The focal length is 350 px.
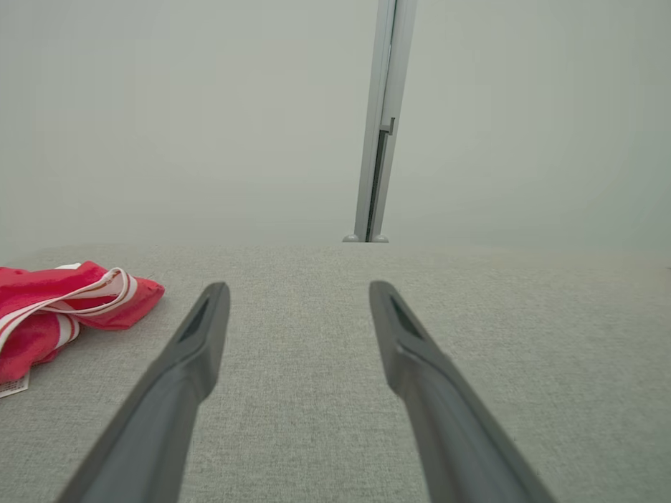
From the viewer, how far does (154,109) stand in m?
0.678

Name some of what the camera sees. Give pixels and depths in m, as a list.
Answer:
- white label (8, 386): 0.219 m

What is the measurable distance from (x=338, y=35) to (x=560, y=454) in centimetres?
71.4

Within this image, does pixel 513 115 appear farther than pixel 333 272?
Yes

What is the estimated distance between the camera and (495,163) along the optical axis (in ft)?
2.666

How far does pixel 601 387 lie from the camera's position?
0.263 m

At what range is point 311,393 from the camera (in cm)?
23.8

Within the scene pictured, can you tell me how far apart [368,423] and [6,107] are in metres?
0.883

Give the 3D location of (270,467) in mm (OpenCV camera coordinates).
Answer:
(-37, 124, 192)

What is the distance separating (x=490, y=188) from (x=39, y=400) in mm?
873

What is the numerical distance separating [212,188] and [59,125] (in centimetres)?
32.4

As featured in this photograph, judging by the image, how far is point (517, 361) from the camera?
282mm

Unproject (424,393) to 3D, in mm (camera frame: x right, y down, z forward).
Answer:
(18, 29, 71)

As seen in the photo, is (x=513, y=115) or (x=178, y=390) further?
(x=513, y=115)

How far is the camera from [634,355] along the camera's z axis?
11.77 inches

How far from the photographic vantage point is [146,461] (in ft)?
0.174

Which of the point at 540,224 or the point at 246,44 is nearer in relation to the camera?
the point at 246,44

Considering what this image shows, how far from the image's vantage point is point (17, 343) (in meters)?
0.215
